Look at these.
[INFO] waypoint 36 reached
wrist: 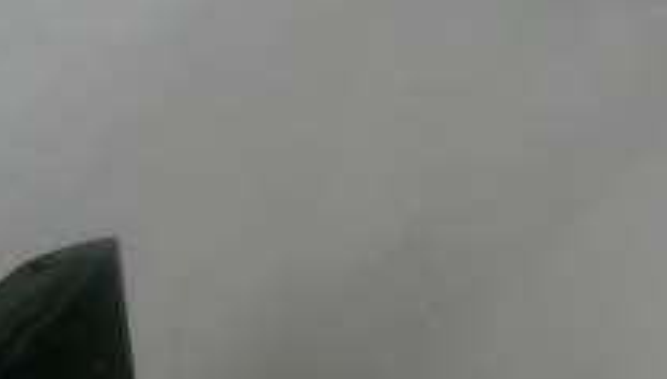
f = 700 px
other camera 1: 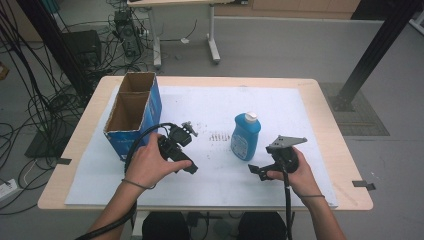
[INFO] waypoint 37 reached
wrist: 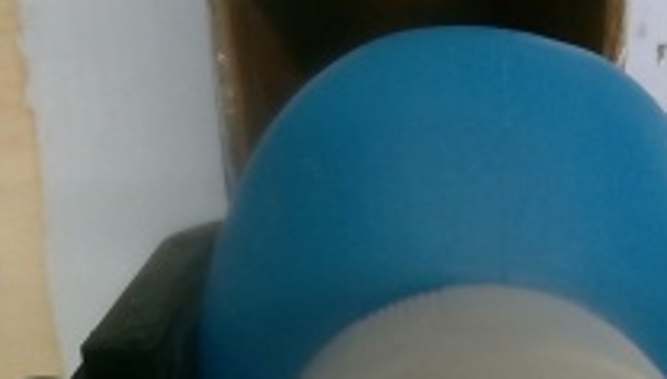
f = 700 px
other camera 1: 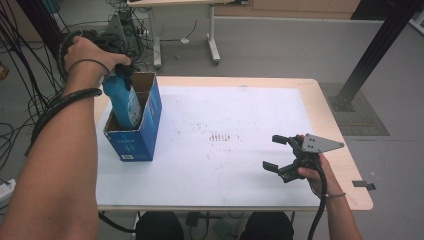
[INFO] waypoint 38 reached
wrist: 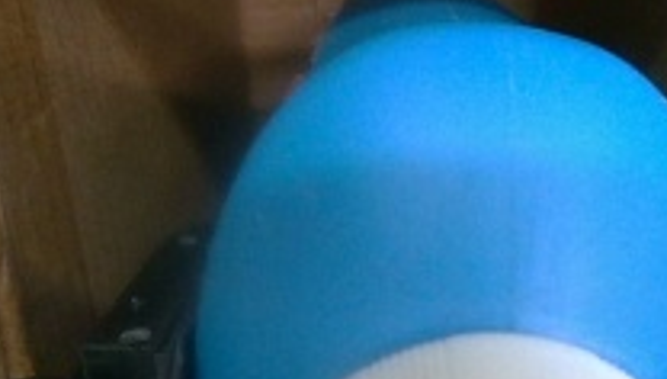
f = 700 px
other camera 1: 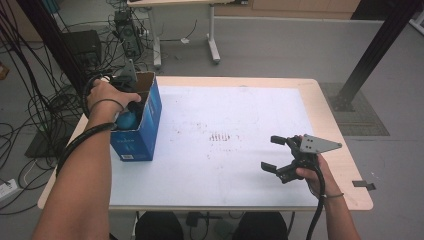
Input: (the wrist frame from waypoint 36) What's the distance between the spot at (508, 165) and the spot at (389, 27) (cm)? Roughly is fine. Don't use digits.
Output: five centimetres
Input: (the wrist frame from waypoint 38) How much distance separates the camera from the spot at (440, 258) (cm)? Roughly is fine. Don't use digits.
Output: six centimetres
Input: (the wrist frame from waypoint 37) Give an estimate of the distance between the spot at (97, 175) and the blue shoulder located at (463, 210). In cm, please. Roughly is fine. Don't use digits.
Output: thirty-two centimetres
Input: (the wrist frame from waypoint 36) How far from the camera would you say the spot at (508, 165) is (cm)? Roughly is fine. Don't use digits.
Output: twenty centimetres
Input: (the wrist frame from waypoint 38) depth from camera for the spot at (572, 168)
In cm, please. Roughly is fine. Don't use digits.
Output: six centimetres
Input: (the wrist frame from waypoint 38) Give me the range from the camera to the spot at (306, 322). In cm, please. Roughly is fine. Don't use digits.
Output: seven centimetres
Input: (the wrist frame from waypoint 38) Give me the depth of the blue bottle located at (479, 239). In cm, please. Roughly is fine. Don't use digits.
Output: six centimetres
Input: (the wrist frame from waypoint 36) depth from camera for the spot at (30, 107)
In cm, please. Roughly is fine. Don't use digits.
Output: nineteen centimetres
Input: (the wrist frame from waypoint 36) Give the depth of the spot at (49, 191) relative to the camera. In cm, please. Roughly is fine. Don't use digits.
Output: nineteen centimetres
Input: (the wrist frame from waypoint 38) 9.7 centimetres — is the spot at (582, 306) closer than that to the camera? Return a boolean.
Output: true
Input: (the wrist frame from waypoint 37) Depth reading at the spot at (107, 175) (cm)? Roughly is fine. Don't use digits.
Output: thirty-seven centimetres
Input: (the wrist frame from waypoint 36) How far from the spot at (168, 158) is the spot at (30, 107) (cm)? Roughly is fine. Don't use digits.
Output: four centimetres
